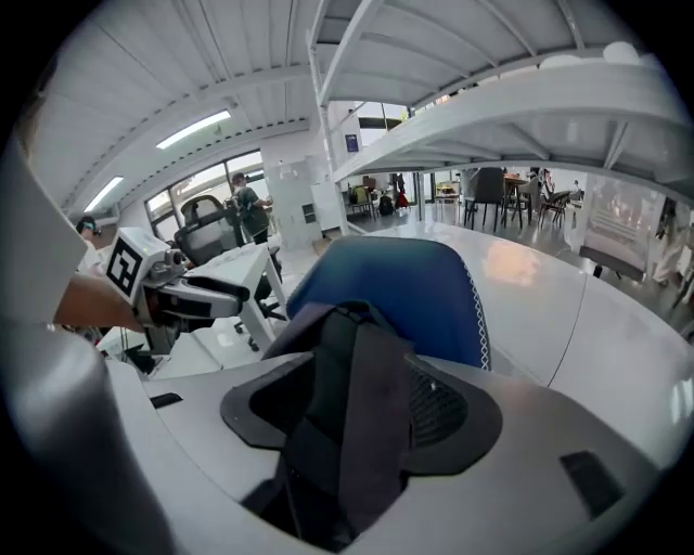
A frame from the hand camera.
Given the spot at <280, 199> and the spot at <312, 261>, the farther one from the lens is the spot at <280, 199>.
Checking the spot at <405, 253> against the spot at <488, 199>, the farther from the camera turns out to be the spot at <488, 199>.
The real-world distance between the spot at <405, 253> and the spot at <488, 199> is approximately 2.26m.
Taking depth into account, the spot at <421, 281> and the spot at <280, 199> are 3.86m apart.
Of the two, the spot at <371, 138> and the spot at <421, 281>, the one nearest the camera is the spot at <421, 281>.
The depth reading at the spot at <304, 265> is 2.71m.
